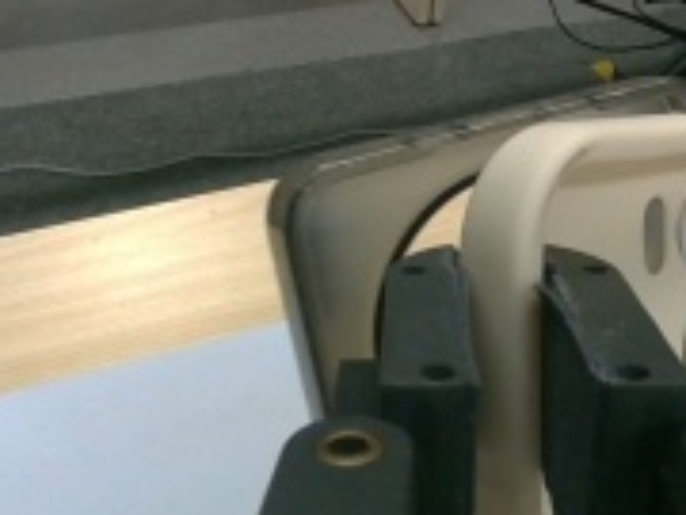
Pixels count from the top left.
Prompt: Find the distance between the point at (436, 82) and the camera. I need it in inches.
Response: About 65.0 in

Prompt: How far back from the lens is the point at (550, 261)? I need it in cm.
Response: About 10.5 cm

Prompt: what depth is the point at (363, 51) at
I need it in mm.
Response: About 1731 mm

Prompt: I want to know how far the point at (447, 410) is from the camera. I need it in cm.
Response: About 7.8 cm

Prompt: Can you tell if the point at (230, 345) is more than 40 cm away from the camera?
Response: Nope

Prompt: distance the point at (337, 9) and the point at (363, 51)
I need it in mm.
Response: About 180 mm

